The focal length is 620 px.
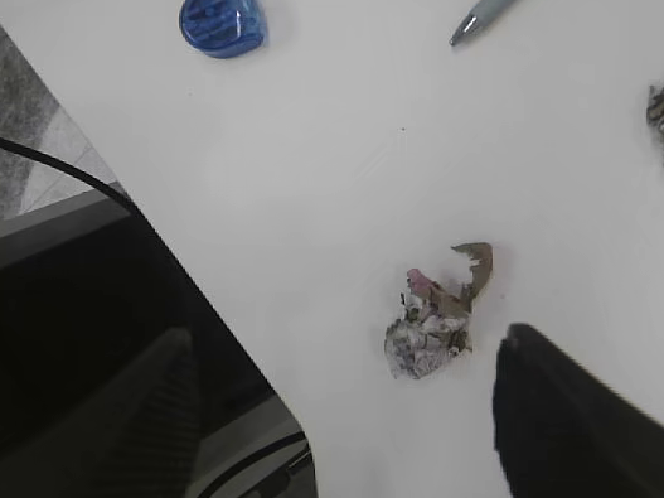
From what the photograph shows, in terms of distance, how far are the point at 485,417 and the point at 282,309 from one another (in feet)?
0.382

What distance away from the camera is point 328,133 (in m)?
0.323

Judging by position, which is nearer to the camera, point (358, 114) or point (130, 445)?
point (130, 445)

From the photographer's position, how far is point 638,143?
0.950 ft

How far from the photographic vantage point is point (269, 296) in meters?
0.334

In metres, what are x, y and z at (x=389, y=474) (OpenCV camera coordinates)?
(0.030, 0.114, 0.322)

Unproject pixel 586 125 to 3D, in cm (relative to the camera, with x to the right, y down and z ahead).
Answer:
(12.3, -6.0, 29.4)

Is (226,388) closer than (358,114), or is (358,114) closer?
(358,114)

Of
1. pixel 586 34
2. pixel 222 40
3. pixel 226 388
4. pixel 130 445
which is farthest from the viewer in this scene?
pixel 226 388

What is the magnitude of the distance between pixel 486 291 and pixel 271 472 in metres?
0.726

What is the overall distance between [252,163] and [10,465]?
0.876ft

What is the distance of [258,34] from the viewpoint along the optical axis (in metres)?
0.320

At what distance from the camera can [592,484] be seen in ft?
0.260

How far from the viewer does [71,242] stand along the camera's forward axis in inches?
26.20

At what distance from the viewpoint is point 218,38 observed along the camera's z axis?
318 millimetres

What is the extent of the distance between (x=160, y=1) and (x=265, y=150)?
0.104 meters

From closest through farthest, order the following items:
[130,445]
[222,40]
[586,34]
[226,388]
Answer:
[130,445], [586,34], [222,40], [226,388]

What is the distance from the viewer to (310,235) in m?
0.328

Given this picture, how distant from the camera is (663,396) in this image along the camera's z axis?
291 millimetres

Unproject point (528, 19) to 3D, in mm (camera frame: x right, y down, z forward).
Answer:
(97, -113, 299)

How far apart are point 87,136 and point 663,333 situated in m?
0.321

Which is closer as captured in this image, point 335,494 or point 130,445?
point 130,445

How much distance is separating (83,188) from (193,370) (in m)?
1.197
